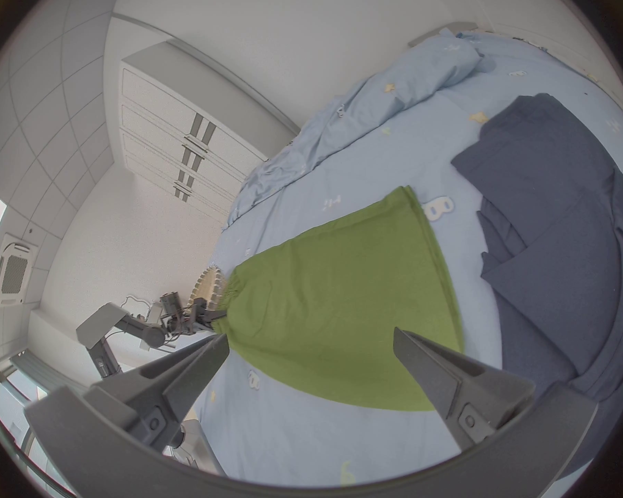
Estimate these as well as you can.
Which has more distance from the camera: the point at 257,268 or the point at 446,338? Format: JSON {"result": "point at 257,268"}
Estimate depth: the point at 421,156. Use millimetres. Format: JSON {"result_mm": 260}
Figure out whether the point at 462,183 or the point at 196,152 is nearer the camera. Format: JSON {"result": "point at 462,183"}
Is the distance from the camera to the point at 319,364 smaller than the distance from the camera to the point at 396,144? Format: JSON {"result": true}
